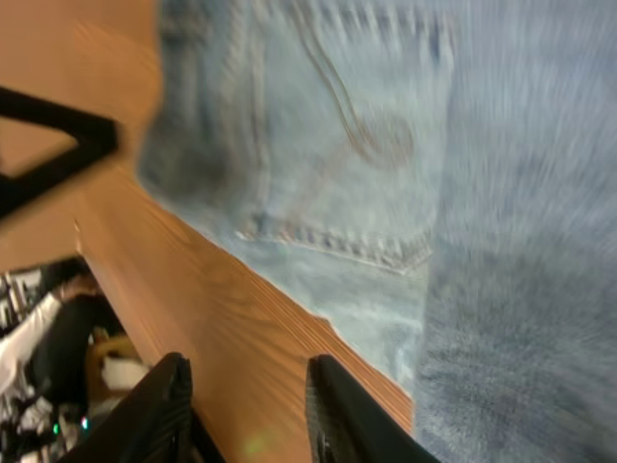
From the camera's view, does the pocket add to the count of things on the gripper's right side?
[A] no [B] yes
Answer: B
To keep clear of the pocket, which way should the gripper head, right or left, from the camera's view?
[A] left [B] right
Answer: A
